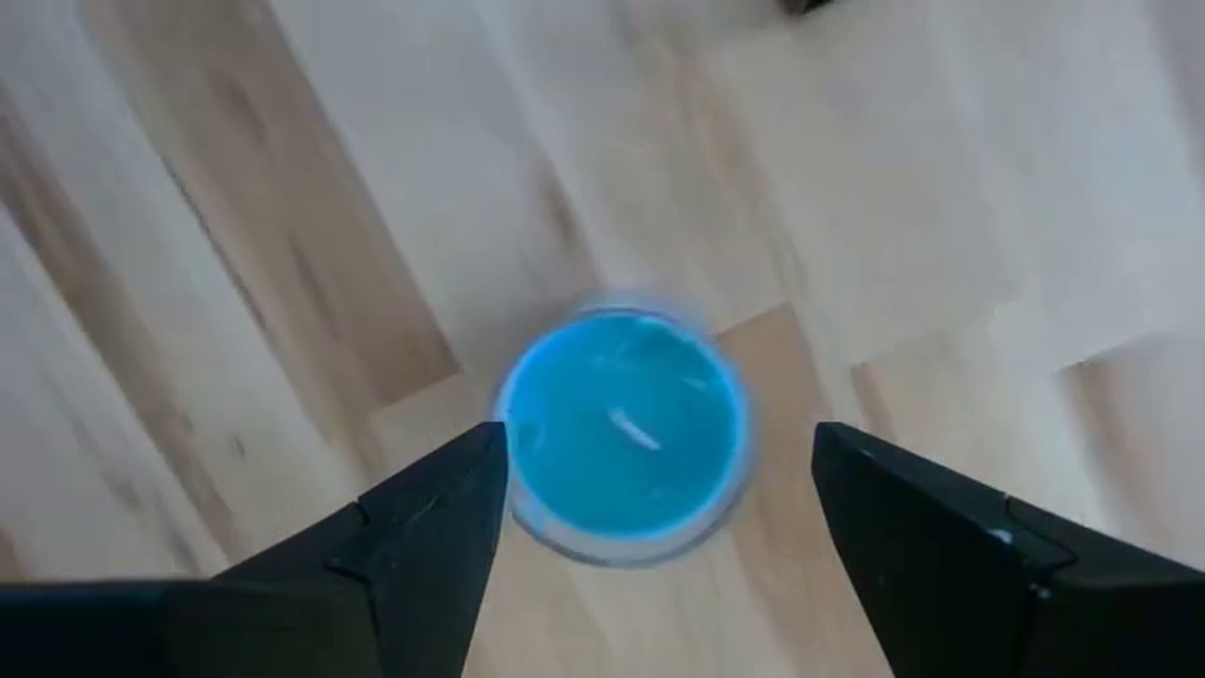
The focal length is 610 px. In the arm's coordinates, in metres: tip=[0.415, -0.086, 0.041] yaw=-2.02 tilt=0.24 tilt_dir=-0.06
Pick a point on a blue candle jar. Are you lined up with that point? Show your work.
Blue candle jar: pixel (622, 407)
Going straight down, the gripper lands at: (672, 424)
Offset right in the image ≈ -0.010 m
Offset up in the image ≈ 0.003 m
Image right, in the arm's axes = (cos(yaw), sin(yaw)) = (cos(-2.02), sin(-2.02)) = (-0.434, -0.901)
Image up, in the arm's axes = (-sin(yaw), cos(yaw)) = (0.901, -0.434)
Move = offset right × image right + offset up × image up = -0.010 × (-0.434, -0.901) + 0.003 × (0.901, -0.434) = (0.007, 0.008) m
New position = tip + move = (0.415, -0.086) + (0.007, 0.008) = (0.422, -0.078) m
Distance to move = √(0.007² + 0.008²) = 0.011 m
Lined up (within 0.02 m)? 0.011 < 0.02, so yes
